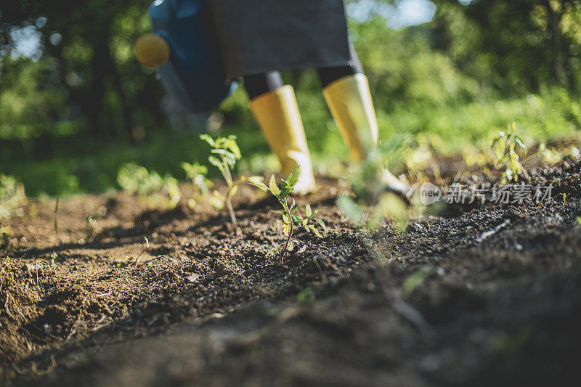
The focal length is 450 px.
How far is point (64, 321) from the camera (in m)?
0.89
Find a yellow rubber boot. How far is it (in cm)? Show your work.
Pixel: (357, 120)
Edges: (340, 78), (396, 190)
Size in the image = √((396 - 340)² + (190 - 78)²) = 125 px
Actual size ≈ 34.9 cm
Depth = focal length × actual size / size in the image = 450 × 34.9 / 125 = 125.6 cm
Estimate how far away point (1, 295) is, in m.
0.90
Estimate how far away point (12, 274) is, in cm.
94.2
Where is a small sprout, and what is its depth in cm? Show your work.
Pixel: (290, 213)
Edges: (281, 178), (298, 242)
Size in the image = √((298 - 281)² + (242 - 178)²) = 66 px
Actual size ≈ 13.8 cm
Depth = focal length × actual size / size in the image = 450 × 13.8 / 66 = 94.1 cm
